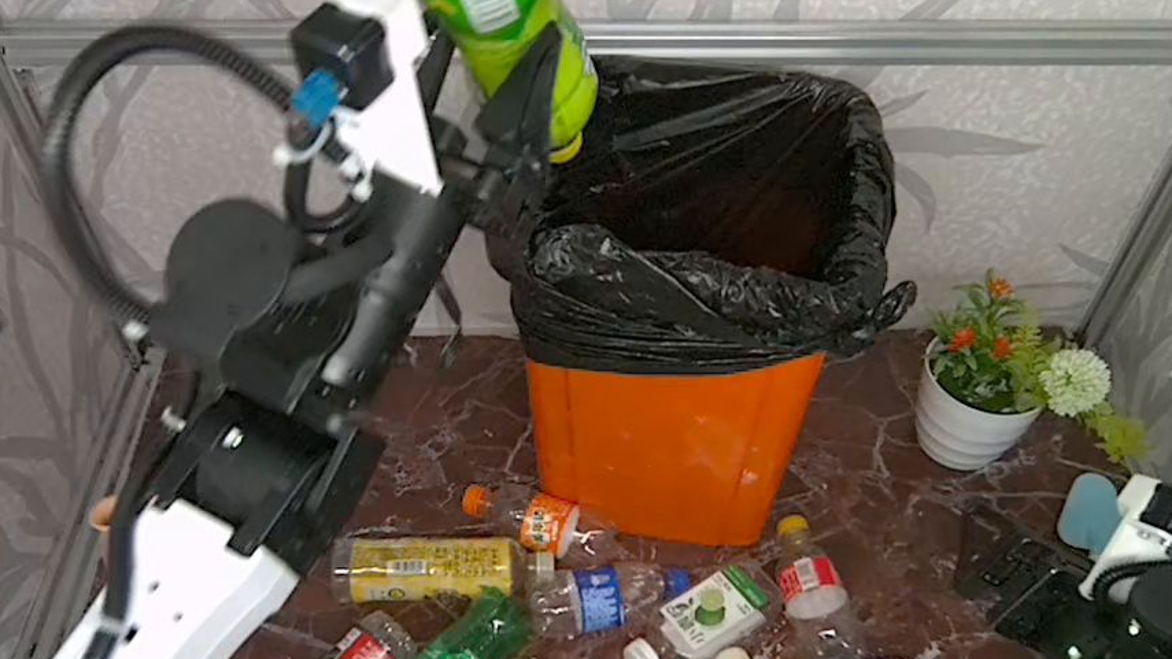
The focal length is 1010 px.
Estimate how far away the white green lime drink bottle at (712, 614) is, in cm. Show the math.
Endpoints: (663, 646), (760, 582)
Actual size ≈ 11.3 cm
Size in the image = √((760 − 663)² + (646 − 582)²) = 116 px
Depth = focal length × actual size / size in the image = 1010 × 11.3 / 116 = 98.4 cm
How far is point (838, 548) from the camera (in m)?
1.04
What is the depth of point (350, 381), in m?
0.47
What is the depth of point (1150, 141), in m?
1.07
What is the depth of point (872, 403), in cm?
117.2
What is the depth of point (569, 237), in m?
0.74
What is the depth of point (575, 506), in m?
1.02
